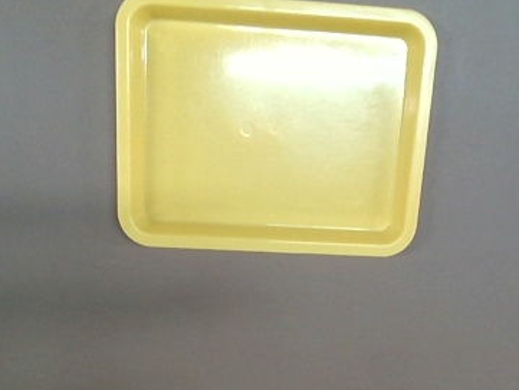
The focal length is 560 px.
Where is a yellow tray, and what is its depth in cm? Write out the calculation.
Position in the image: (275, 115)
Endpoints: (118, 115), (425, 137)
Size in pixels = √((425 - 118)² + (137 - 115)²) = 308 px
Actual size ≈ 33.1 cm
Depth = focal length × actual size / size in pixels = 560 × 33.1 / 308 = 60.2 cm
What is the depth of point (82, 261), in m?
0.644
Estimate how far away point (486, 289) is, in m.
0.681
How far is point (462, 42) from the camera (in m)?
0.606
